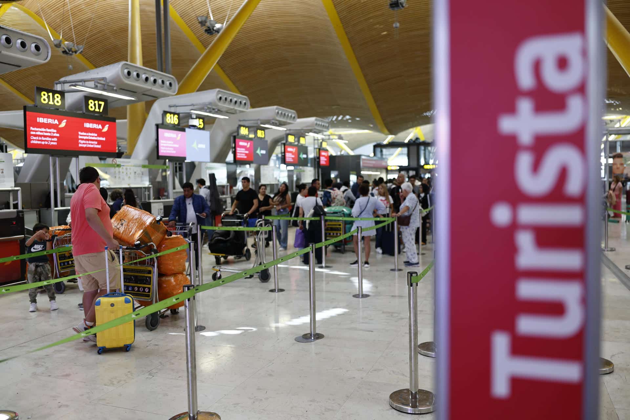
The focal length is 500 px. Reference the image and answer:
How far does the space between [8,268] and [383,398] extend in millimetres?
6745

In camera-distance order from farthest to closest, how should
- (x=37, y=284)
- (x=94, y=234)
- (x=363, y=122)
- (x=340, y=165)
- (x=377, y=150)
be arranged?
(x=377, y=150)
(x=363, y=122)
(x=340, y=165)
(x=94, y=234)
(x=37, y=284)

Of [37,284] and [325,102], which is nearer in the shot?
[37,284]

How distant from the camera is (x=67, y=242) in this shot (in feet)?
25.2

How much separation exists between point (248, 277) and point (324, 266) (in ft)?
5.14

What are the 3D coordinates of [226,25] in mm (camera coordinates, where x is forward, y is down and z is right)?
(18875, -7033, -3364)

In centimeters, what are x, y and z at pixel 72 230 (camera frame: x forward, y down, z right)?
(509, 21, -249)

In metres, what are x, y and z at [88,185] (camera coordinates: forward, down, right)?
(5.04, -0.25, -2.30)

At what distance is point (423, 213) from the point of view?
1063cm

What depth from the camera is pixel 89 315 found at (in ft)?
17.1

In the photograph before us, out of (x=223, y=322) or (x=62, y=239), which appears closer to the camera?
(x=223, y=322)

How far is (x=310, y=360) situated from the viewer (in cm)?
449

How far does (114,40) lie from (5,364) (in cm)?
2493

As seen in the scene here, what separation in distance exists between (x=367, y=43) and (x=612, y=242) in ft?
52.5

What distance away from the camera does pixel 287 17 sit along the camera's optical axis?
2317 cm

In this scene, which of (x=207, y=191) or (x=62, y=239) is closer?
(x=62, y=239)

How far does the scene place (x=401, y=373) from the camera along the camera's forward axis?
4141mm

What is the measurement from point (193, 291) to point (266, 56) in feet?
81.8

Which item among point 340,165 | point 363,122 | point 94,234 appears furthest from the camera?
point 363,122

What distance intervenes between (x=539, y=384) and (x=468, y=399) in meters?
0.14

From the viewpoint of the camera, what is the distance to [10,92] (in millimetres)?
31734

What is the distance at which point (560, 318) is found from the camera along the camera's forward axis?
91cm

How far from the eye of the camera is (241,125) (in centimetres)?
1688
